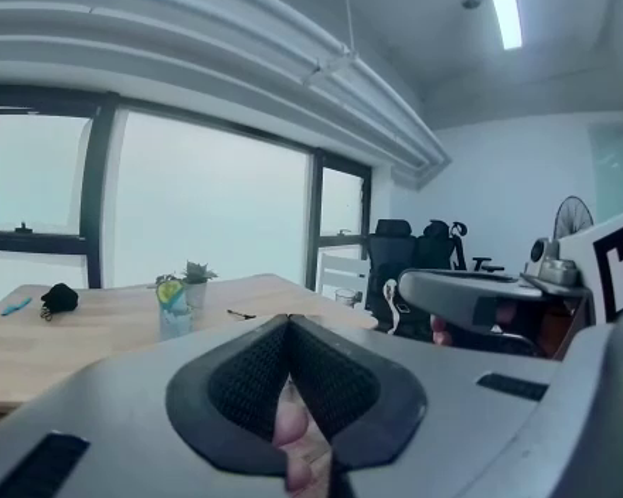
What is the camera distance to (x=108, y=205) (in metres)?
0.912

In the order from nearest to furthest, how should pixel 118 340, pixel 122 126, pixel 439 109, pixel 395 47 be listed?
pixel 118 340 < pixel 122 126 < pixel 395 47 < pixel 439 109

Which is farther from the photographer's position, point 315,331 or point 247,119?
point 247,119

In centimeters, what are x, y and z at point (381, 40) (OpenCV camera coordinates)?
(92.1, -237.1, 175.3)

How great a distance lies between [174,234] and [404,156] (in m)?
2.672

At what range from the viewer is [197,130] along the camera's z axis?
1182mm

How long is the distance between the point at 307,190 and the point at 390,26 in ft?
6.846

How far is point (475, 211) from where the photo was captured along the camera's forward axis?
8.073ft

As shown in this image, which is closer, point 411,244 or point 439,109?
point 411,244

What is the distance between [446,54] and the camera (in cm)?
180.2

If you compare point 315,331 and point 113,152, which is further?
point 113,152

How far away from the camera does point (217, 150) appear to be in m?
1.309

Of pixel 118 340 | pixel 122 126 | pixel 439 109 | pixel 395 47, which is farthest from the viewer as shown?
pixel 439 109

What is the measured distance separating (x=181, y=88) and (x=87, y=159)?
2.196 feet

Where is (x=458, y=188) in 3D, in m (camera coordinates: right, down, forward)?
(2.006, -0.740, 2.576)

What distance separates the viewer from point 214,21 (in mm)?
556

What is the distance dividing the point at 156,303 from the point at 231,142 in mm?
1207

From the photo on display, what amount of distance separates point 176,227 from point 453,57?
3599 millimetres

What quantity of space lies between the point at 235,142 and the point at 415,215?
2.649 metres

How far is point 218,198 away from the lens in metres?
1.390

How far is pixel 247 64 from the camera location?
3.055 feet

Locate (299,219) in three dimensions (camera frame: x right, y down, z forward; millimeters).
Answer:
(-107, -262, 1922)

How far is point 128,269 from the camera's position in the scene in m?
1.062
